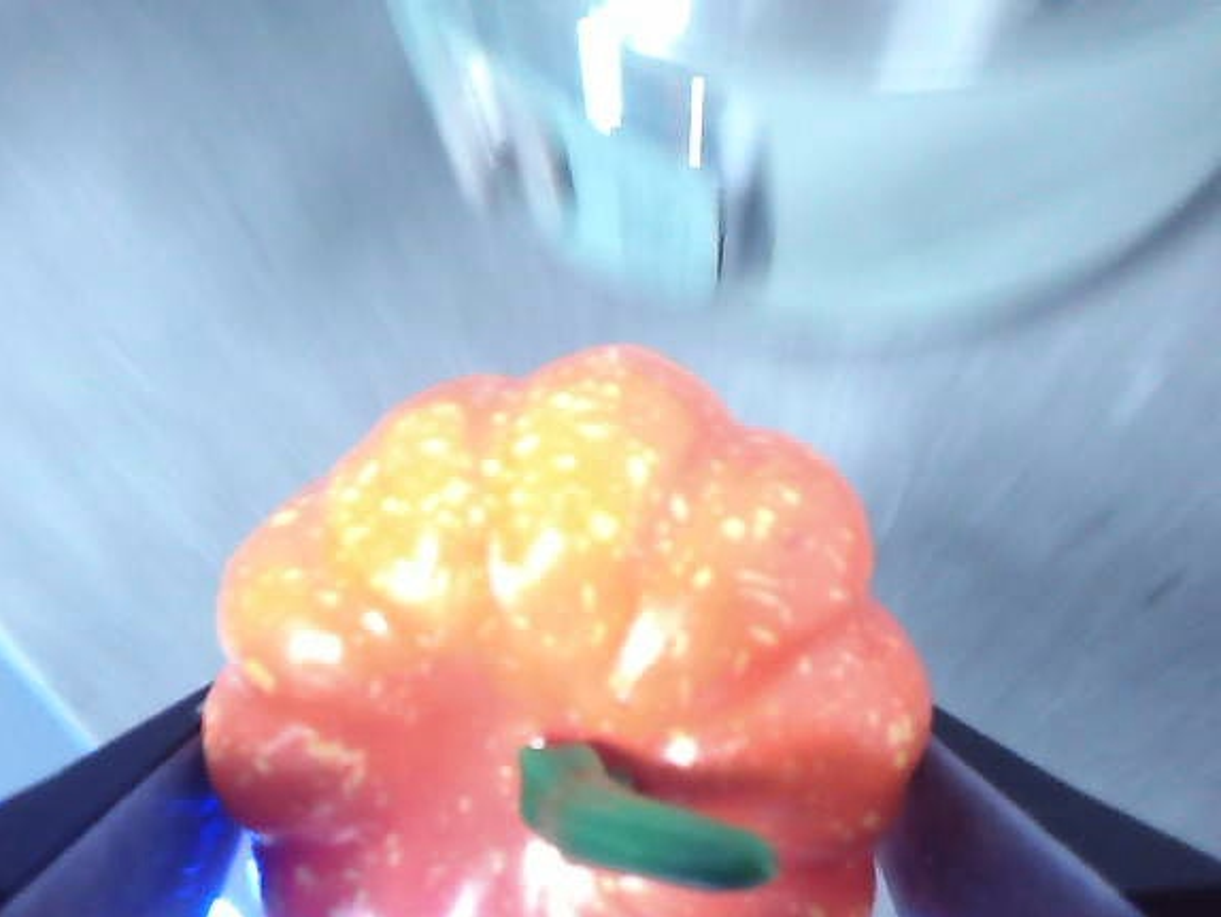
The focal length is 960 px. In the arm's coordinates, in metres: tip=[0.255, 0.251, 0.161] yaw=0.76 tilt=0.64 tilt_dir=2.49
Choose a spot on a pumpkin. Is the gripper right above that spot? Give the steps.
Pumpkin: at (575, 681)
Going straight down, the gripper lands at: (556, 692)
Gap right in the image ≈ 0.007 m
Gap up in the image ≈ -0.003 m
Image right, in the arm's axes = (cos(yaw), sin(yaw)) = (cos(0.76), sin(0.76)) = (0.725, 0.689)
Image up, in the arm's axes = (-sin(yaw), cos(yaw)) = (-0.689, 0.725)
Move = gap right × image right + gap up × image up = 0.007 × (0.725, 0.689) + (-0.003) × (-0.689, 0.725) = (0.007, 0.003) m
New position = tip + move = (0.255, 0.251) + (0.007, 0.003) = (0.262, 0.254) m
Distance to move = √(0.007² + 0.003²) = 0.008 m
Lined up (within 0.02 m)? 0.008 < 0.02, so yes
